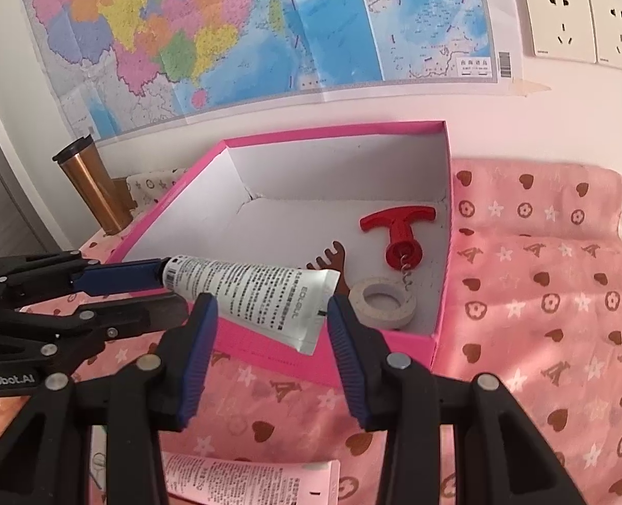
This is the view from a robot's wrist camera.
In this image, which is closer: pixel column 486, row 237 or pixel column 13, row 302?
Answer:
pixel column 13, row 302
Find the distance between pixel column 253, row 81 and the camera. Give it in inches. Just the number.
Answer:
14.4
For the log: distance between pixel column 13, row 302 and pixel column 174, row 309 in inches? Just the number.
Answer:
4.2
